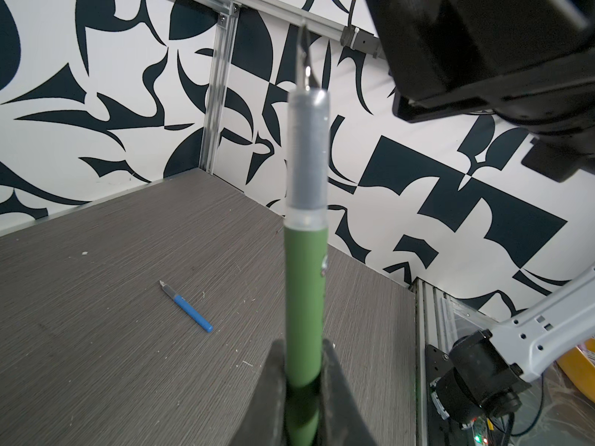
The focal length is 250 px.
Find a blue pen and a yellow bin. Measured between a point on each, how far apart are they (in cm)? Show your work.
Blue pen: at (167, 288), depth ≈ 42.0 cm
Yellow bin: at (594, 386), depth ≈ 52.3 cm
Difference across the image ≈ 87.0 cm
Depth difference = 52.3 − 42.0 = 10.3 cm
Straight-line distance = √(difference across the image² + depth difference²) = √(87.0² + 10.3²) = 87.6 cm
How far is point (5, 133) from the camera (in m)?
0.390
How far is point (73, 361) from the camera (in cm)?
30.8
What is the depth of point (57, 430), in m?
0.260
